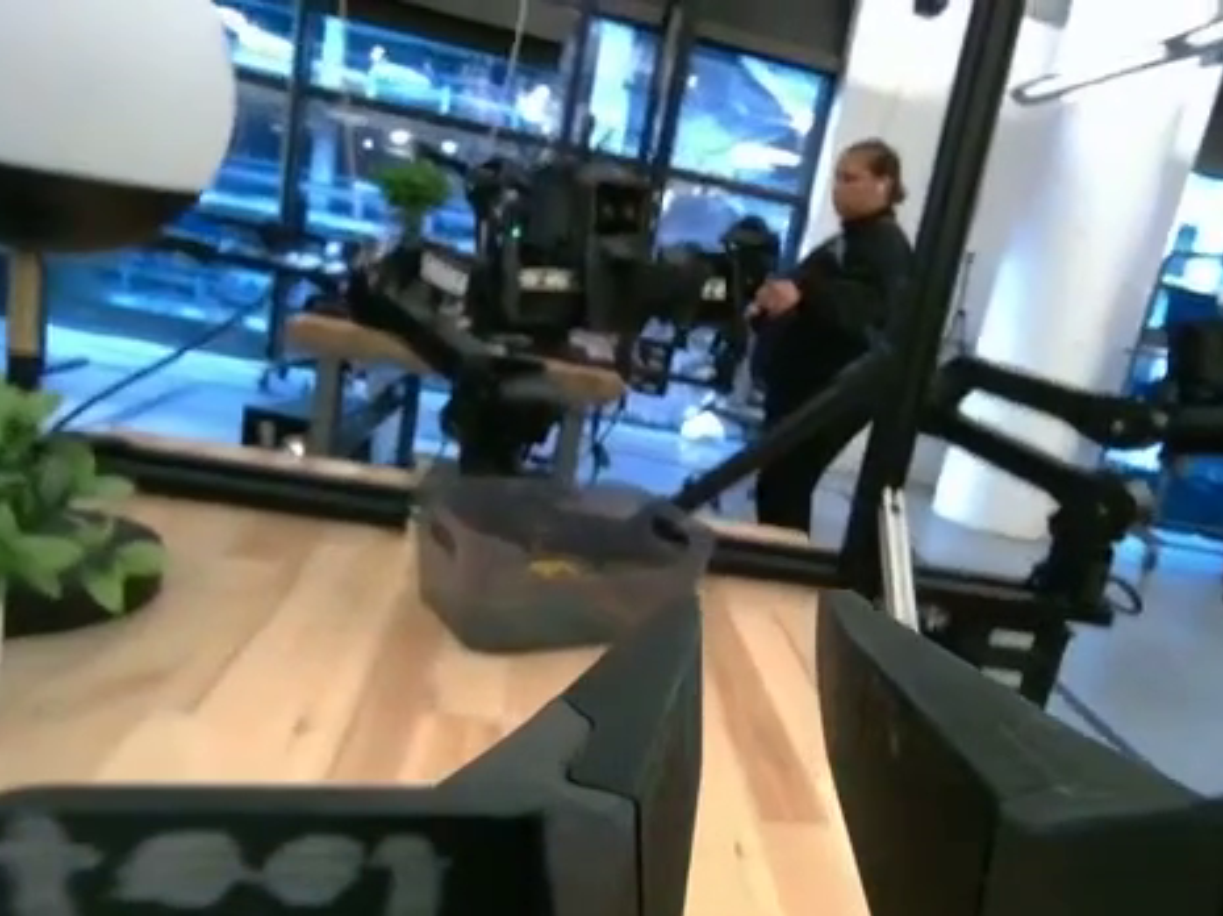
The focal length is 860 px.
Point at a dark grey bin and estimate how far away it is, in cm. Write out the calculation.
Pixel: (553, 569)
Opposite edges: (419, 560), (700, 576)
Size in pixels = sqrt((700 - 419)^2 + (576 - 560)^2) = 281 px
Actual size ≈ 20.1 cm
Depth = focal length * actual size / size in pixels = 860 * 20.1 / 281 = 61.5 cm
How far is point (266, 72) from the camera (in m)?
3.644
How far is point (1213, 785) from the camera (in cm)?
239.9
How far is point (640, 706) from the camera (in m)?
0.073
